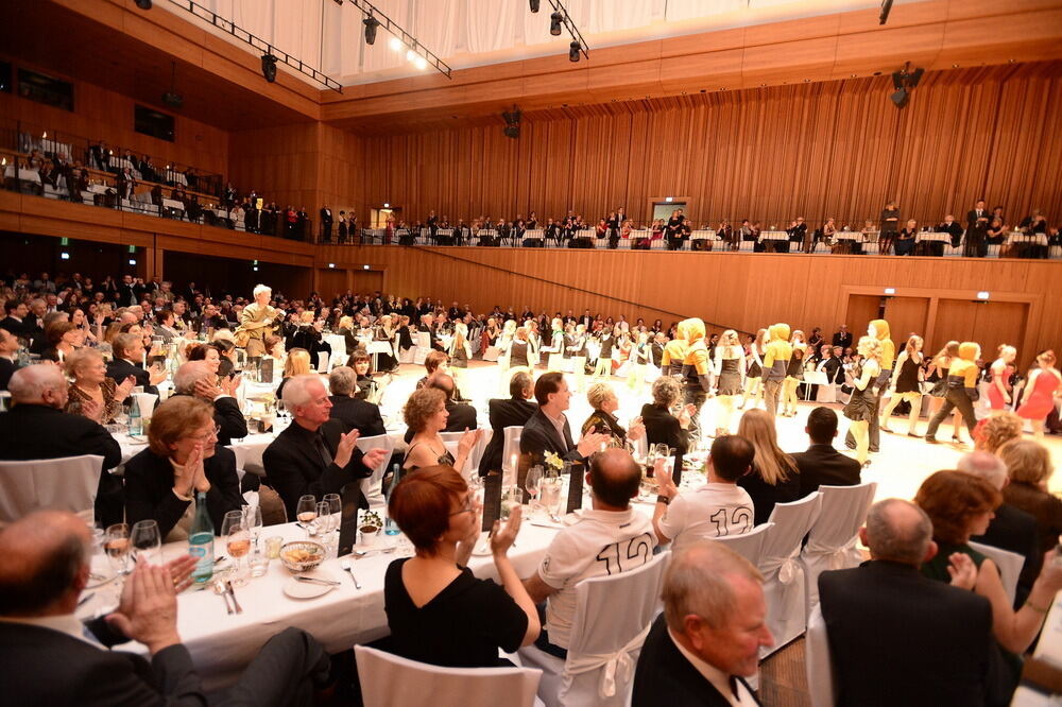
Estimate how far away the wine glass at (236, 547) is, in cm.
207.8
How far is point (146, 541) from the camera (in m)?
1.934
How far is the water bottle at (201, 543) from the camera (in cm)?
195.5
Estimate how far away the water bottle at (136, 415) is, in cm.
383.0
